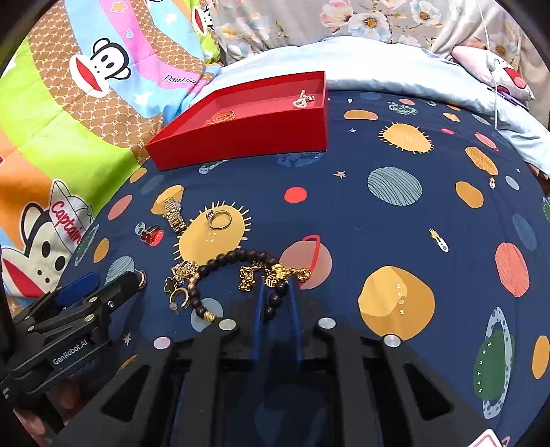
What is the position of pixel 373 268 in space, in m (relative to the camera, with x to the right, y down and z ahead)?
(0.060, 0.023, 0.121)

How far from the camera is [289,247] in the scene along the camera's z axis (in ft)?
0.48

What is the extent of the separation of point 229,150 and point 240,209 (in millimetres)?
89

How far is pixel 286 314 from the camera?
0.12 metres

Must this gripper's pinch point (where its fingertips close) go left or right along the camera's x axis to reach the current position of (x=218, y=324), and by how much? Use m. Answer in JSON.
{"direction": "left", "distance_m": 0.024}

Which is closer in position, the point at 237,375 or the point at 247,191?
the point at 237,375

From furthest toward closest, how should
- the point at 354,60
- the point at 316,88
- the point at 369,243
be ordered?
the point at 354,60, the point at 316,88, the point at 369,243

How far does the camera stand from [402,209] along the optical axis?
0.14m

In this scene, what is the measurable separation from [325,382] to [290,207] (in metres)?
0.13

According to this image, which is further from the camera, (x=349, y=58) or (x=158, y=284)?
(x=349, y=58)

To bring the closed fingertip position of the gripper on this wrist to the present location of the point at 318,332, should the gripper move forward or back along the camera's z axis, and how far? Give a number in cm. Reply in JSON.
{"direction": "back", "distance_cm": 5.6}

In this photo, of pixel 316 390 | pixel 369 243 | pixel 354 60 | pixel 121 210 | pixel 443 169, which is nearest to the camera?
pixel 316 390

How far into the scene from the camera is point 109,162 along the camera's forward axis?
27.4cm

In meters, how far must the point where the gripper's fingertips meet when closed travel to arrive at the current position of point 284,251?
0.03

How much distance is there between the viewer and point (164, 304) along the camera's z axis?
0.14 m

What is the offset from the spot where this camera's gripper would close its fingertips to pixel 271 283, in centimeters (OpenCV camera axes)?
(-0.4, -0.4, 0.0)

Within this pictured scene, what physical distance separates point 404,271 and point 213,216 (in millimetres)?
155

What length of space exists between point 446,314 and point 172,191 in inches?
11.01

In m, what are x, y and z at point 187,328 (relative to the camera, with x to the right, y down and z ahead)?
(-0.058, 0.064, 0.122)

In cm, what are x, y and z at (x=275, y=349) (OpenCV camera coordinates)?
(0.0, 6.5, 10.5)

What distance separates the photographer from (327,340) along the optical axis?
70 millimetres

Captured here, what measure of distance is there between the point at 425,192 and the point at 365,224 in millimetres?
69

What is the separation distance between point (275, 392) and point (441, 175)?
220mm

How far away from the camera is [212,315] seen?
122 millimetres

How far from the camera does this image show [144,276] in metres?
0.15

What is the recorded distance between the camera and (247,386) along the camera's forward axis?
0.306 feet

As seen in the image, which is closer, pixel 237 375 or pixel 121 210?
pixel 237 375
